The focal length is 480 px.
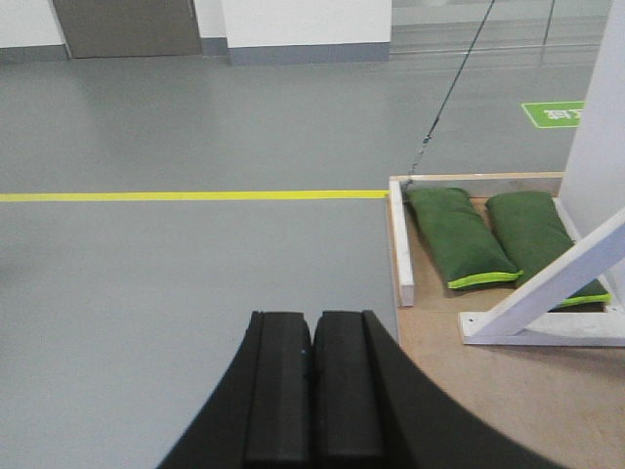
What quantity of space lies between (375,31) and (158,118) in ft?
4.41

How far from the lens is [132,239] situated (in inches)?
64.76

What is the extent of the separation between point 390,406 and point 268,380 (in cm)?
2.5

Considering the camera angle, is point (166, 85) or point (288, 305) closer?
point (288, 305)

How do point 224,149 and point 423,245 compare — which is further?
point 224,149

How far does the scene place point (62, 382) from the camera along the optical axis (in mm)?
1187

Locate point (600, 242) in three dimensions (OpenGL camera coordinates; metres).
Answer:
(0.569, -0.049, -0.962)

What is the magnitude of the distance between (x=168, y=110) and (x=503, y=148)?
165.5cm

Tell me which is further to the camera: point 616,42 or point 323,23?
point 323,23

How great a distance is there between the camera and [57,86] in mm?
2970

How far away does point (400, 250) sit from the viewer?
4.439ft

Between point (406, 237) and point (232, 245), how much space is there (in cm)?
56.3

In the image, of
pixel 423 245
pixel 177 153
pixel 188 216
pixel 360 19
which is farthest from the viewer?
pixel 360 19

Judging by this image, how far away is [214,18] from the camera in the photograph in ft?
10.25

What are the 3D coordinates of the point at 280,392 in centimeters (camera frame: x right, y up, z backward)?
(-0.6, -3.3, -9.3)

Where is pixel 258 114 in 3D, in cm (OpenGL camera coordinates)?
(-26.8, 51.7, -242.5)

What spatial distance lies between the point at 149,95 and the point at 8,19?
1.42 metres

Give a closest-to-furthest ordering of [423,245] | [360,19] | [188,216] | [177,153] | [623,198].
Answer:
[623,198], [423,245], [188,216], [177,153], [360,19]

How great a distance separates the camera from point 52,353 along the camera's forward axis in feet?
4.15

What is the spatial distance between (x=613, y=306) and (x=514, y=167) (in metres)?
0.80

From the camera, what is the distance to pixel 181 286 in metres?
1.44

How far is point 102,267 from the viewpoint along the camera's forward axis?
1535 mm

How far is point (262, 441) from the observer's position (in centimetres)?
8.0
